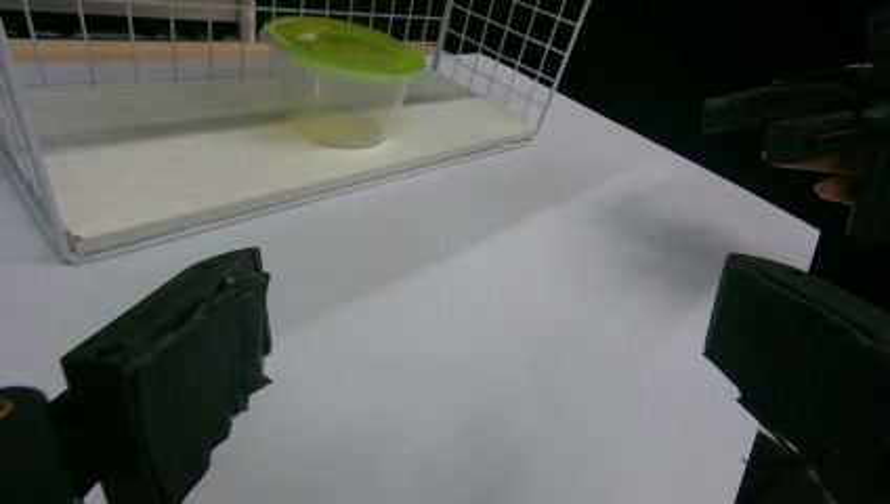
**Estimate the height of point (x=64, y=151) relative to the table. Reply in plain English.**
Point (x=64, y=151) is 1.6 centimeters above the table.

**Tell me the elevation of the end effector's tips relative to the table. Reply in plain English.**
The tool tip's height over the table is 10.1 centimeters.

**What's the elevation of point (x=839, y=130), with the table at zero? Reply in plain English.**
Point (x=839, y=130) is 13.1 centimeters above the table.

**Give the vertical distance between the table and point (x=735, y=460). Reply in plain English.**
Relative to the table, the height of point (x=735, y=460) is 0.0 centimeters.

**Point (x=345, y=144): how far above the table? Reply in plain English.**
Relative to the table, the height of point (x=345, y=144) is 1.9 centimeters.

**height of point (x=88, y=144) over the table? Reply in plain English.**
Measured up from the table, point (x=88, y=144) is at 1.5 centimeters.

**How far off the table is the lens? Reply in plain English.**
The lens's height over the table is 17.1 centimeters.

